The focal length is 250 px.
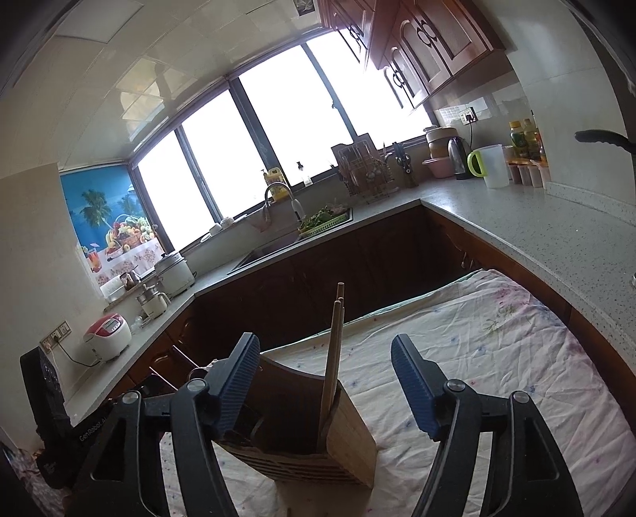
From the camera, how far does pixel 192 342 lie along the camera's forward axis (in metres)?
1.27

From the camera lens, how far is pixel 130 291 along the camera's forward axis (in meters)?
1.42

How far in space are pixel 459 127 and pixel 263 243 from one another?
164.5 centimetres

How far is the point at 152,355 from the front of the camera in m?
0.97

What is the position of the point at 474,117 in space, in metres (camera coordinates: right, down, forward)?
(0.860, -0.882, 0.981)

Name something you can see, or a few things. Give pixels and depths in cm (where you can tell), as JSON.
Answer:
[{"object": "holder", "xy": [318, 445], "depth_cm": 16.1}, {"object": "grey L-shaped counter", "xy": [536, 222]}, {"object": "chopsticks", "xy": [334, 358], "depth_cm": 17.3}, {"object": "white jug", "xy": [493, 165], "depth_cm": 69.3}]

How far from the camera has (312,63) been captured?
1.41 metres

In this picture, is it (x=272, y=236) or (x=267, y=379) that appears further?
(x=272, y=236)

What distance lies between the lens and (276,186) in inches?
64.47

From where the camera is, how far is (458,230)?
2.342 ft

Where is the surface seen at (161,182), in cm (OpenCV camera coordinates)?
(-158.0, -88.2, 189.7)

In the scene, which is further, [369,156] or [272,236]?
[272,236]

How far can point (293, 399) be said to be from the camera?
0.22m

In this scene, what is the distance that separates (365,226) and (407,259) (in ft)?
0.90

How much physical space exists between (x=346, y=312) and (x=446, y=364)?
105.3 cm

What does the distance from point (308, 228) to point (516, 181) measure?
42.85 inches

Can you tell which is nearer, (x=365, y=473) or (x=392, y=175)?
(x=365, y=473)

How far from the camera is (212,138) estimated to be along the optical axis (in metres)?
1.73
